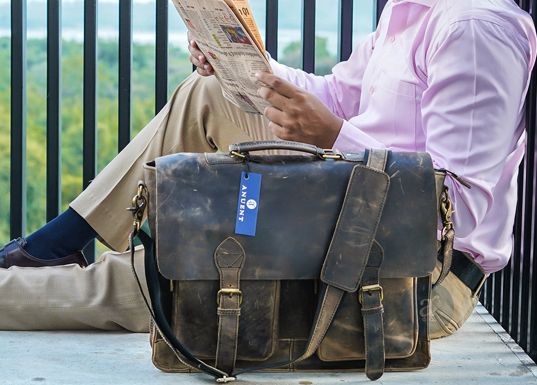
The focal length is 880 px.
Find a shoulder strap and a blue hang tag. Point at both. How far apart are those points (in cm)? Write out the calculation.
Shoulder strap: at (333, 275), depth ~ 120.3 cm
Blue hang tag: at (248, 203), depth ~ 119.3 cm
Difference in the image plane ~ 15.1 cm
Depth difference = 120.3 - 119.3 = 1.0 cm
Straight-line distance = sqrt(difference in the image plane**2 + depth difference**2) = sqrt(15.1**2 + 1.0**2) = 15.1 cm
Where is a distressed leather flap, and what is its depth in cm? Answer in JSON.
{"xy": [285, 214], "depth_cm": 120.1}
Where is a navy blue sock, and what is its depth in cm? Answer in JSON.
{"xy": [60, 237], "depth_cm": 159.5}
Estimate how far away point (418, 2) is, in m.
1.491
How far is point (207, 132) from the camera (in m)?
1.694
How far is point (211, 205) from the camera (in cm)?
119.5
